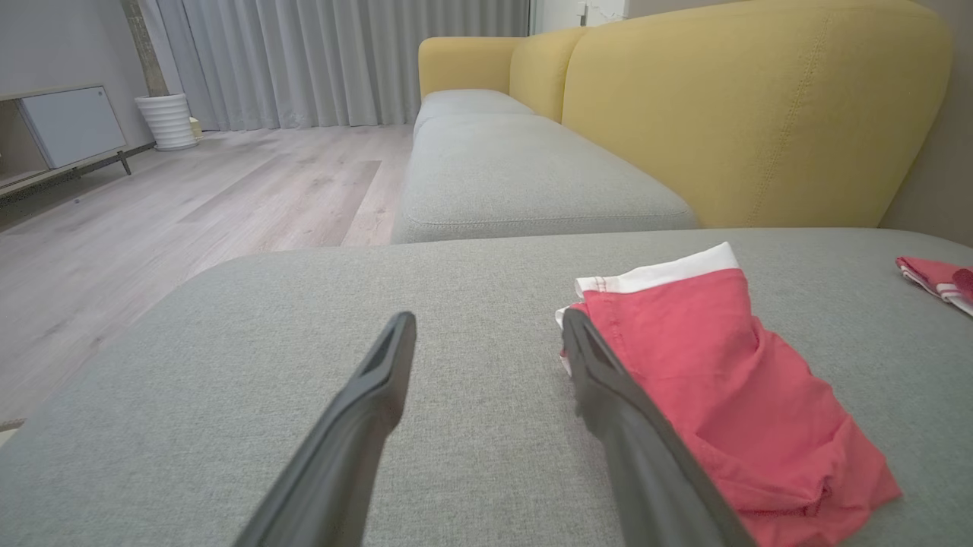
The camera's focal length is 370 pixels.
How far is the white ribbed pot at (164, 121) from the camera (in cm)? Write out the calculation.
Actual size ≈ 27.3 cm
Opposite edges: (149, 125), (189, 115)
Size in pixels = √((189 − 149)² + (125 − 115)²) = 41 px
Distance from the camera = focal length × actual size ÷ size in pixels = 370 × 27.3 ÷ 41 = 246.4 cm
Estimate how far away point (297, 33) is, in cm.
303.2
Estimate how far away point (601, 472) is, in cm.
20.2
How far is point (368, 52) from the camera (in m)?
3.172
